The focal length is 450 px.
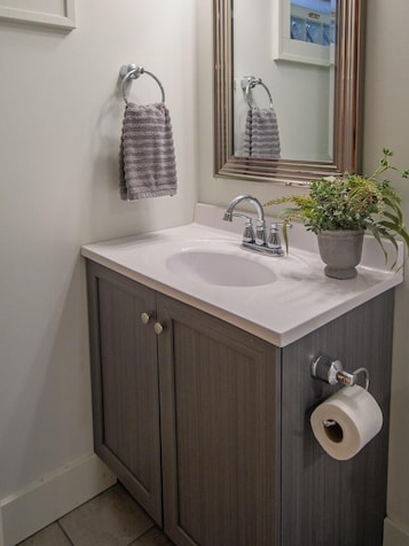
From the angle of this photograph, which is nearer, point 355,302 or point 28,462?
point 355,302

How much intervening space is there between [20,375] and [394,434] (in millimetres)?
1086

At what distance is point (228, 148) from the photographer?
1547 millimetres

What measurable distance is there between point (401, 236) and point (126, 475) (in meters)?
1.09

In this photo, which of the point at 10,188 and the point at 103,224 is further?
the point at 103,224

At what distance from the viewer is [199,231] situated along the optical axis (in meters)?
1.65

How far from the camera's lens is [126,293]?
1.31 m

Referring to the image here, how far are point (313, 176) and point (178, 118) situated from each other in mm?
578

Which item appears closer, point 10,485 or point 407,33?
point 407,33

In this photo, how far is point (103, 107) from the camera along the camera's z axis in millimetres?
1378

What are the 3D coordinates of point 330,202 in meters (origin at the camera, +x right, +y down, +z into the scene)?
(0.31, -0.18, 1.07)

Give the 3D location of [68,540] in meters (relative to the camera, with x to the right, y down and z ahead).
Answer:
(-0.42, 0.80, 1.52)

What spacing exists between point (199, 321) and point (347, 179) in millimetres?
507

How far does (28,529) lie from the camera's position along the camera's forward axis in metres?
1.53

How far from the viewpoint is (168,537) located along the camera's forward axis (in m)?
1.39

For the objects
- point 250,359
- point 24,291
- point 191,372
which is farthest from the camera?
point 24,291

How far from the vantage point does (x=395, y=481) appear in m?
1.33

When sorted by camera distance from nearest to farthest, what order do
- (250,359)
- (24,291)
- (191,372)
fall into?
(250,359), (191,372), (24,291)

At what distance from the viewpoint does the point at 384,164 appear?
1.08 m

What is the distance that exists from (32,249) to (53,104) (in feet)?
1.43

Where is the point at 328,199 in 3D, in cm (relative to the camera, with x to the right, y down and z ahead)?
(30, -19, 108)

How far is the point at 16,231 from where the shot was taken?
1.30 m

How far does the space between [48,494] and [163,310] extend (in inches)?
32.0
